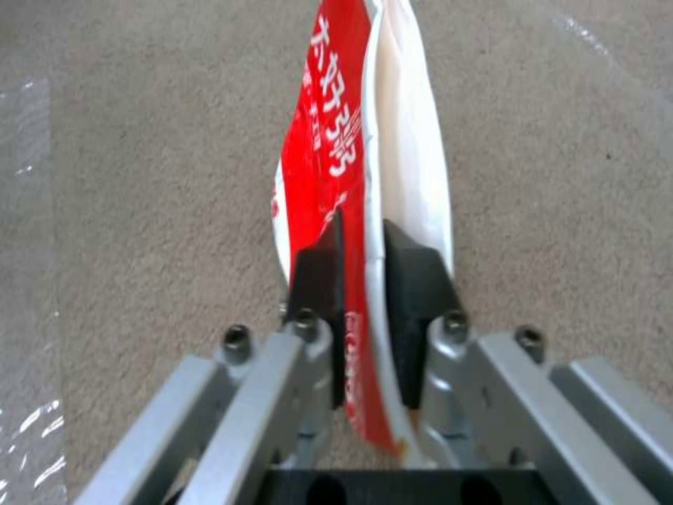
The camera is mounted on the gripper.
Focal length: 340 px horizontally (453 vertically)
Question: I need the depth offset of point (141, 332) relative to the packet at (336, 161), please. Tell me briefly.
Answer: Roughly 0.036 m.

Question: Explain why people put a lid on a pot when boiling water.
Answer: A lid keeps heat and steam in, so the water boils sooner.

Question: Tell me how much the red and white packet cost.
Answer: The photo doesn't show a price, so I can't tell what it cost.

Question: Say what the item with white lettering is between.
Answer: The gripper's two dark fingertips.

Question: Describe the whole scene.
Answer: A metal gripper with dark fingertips is holding a red and white packet with white writing on it. Behind it is a plain, speckled grey-brown surface, with shiny clear plastic at the left edge.

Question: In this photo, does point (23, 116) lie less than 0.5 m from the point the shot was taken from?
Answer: Yep

